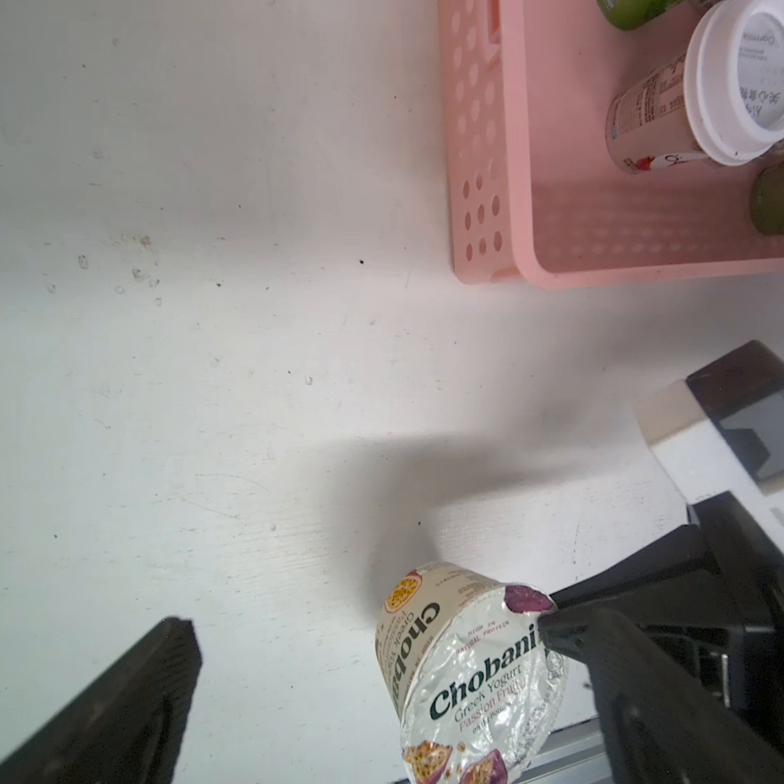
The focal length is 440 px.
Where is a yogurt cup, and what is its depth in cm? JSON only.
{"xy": [474, 676], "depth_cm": 19.1}
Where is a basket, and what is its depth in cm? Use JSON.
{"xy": [587, 238], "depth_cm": 28.2}
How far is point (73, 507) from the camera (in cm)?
20.6
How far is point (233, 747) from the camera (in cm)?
24.4
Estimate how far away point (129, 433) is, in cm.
21.0
